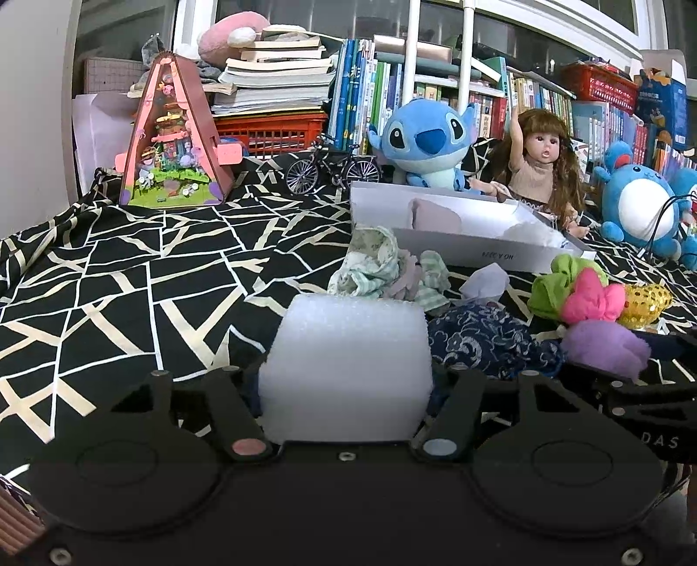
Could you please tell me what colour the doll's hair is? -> The doll's hair is brown.
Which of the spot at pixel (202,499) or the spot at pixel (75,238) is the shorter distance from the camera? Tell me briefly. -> Closer: the spot at pixel (202,499)
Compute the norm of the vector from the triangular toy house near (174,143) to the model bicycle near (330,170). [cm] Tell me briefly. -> 26.8 cm or so.
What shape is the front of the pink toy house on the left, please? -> Roughly triangular
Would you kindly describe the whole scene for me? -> A black gripper is in the foreground with a white foam block between its jaws, above a surface covered with a black cloth patterned in pale lines. Crumpled fabrics, an open box and colourful soft items lie nearby. Further back are a toy house, a model bicycle, a doll, plush toys and many books in front of windows.
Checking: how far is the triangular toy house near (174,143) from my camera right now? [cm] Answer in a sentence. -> It's 41.3 cm away.
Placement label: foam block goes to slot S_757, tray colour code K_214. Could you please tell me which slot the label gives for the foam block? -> S_757
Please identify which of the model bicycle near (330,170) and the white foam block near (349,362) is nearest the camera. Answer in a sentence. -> The white foam block is nearer the lens.
